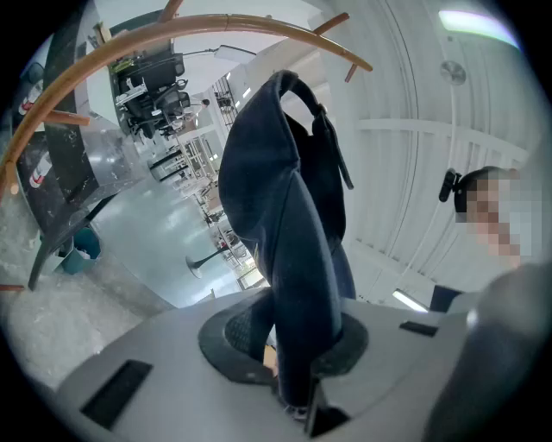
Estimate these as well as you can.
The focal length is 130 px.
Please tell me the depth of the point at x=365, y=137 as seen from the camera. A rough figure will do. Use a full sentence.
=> Relative to the camera, the point at x=365, y=137 sits at a depth of 1.3 metres.
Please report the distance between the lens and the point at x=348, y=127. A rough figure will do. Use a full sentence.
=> The image puts the point at x=348, y=127 at a depth of 1.2 metres.
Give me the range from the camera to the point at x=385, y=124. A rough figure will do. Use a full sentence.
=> In camera coordinates, the point at x=385, y=124 has a depth of 1.0 metres.
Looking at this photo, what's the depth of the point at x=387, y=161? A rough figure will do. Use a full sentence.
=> The point at x=387, y=161 sits 1.3 metres from the camera.
